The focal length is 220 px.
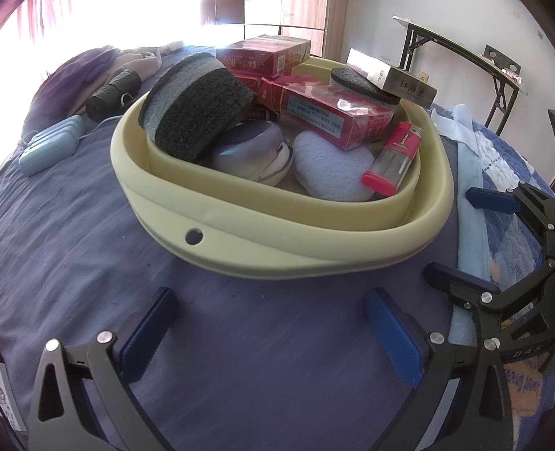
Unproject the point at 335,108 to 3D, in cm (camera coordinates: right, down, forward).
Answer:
(3.6, -7.1, 12.1)

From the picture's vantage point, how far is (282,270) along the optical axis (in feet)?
0.285

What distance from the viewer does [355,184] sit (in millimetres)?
128

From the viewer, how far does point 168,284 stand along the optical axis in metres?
0.113

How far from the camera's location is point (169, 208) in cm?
9.7

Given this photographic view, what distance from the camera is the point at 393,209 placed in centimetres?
11.6

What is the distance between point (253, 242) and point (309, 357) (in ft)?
0.217

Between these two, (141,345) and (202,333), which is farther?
(202,333)

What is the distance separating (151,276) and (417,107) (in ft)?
0.900

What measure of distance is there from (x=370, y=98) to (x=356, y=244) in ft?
0.451

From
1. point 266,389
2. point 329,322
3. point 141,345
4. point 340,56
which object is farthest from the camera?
point 340,56

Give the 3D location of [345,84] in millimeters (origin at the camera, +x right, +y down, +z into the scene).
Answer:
(58, -119, 156)

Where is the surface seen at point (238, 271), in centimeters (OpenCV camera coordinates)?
(-1.6, 1.9, 8.8)

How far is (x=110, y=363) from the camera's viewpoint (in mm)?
46

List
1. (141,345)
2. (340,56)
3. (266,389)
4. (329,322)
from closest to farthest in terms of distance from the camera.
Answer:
1. (141,345)
2. (266,389)
3. (329,322)
4. (340,56)

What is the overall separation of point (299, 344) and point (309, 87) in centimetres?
17.1

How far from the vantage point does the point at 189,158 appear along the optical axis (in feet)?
0.379

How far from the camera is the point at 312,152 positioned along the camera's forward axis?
0.137 meters

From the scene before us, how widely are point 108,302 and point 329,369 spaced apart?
0.129 meters

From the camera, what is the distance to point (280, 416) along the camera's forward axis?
0.080 m

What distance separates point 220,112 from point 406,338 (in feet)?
0.458
